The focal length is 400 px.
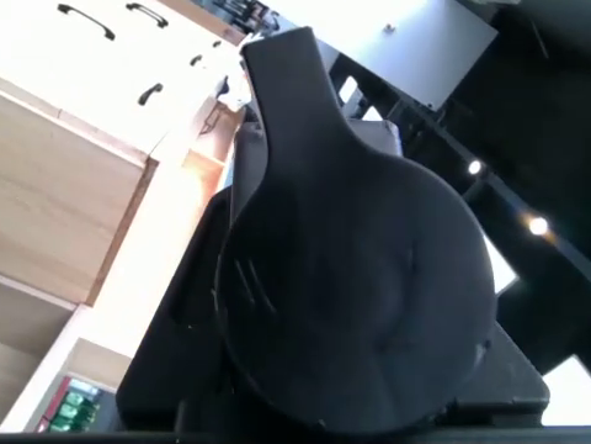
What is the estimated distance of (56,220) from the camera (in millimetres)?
595

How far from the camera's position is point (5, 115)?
522mm

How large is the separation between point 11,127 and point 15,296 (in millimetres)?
284

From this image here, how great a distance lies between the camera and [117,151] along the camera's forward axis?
0.554 m

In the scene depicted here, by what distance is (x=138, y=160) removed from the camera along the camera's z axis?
56.1cm

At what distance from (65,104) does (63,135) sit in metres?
0.043

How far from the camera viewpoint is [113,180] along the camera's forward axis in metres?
0.572

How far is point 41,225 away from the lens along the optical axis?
1.960 feet

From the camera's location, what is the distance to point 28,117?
526mm

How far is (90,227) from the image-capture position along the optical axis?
603 mm

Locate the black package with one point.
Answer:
(352, 271)

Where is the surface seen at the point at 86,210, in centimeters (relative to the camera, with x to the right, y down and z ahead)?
(-31.9, -1.8, 59.0)

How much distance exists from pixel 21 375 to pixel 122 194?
37.0 cm

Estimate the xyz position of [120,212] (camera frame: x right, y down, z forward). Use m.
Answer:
(-0.268, -0.014, 0.594)

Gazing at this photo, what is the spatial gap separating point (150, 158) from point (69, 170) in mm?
124
